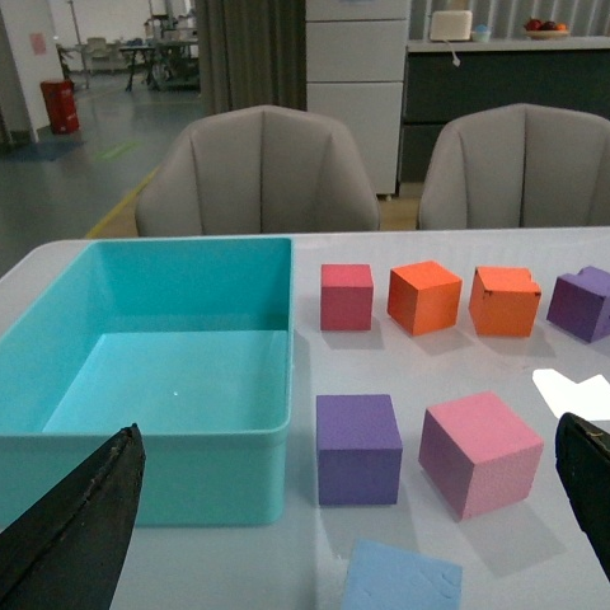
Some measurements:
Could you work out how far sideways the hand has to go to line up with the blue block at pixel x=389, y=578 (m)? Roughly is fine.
right 0.04

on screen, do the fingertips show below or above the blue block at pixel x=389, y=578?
above

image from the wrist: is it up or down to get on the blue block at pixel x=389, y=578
down

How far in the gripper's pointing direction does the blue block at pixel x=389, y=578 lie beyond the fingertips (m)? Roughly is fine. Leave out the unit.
0.08

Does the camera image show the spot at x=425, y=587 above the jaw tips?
no

